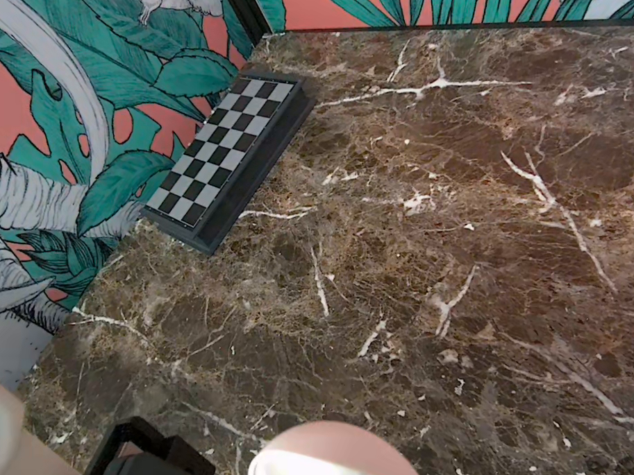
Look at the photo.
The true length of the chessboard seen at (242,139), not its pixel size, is 251 mm.
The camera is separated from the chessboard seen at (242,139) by 602 mm.
